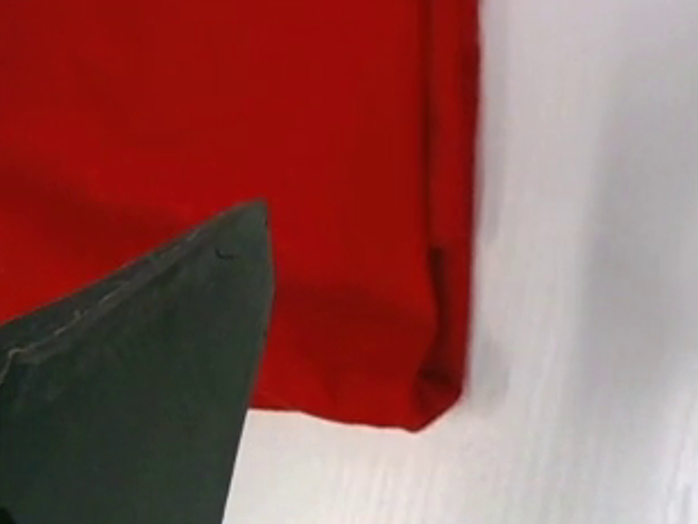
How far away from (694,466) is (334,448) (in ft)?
0.37

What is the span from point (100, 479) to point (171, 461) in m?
0.02

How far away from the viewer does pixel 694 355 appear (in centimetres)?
26.1

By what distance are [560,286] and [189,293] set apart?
17.0 centimetres

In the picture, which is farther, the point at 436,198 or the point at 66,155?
the point at 66,155

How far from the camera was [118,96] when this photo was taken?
353 mm

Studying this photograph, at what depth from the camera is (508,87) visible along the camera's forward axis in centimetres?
29.2

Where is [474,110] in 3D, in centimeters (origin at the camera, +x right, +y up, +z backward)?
(3.9, 4.6, -29.5)

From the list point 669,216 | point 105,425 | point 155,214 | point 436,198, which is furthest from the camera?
point 155,214

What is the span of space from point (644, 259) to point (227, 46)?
0.514ft

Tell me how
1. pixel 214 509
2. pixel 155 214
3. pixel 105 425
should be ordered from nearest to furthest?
pixel 105 425 → pixel 214 509 → pixel 155 214

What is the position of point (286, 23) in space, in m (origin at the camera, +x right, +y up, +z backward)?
(-0.019, 0.078, -0.324)

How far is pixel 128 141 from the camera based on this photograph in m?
0.35

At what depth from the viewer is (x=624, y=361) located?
10.66 inches

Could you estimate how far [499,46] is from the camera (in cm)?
29.4

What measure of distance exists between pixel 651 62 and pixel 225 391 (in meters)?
0.18

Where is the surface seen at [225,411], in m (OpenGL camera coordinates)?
(-0.016, -0.020, -0.140)

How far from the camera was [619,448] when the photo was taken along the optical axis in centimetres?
27.1

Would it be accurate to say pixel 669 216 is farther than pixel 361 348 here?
No

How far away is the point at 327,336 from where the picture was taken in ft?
1.01

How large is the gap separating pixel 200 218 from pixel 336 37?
73 millimetres

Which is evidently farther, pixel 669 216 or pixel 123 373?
pixel 669 216

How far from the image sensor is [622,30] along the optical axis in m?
0.27
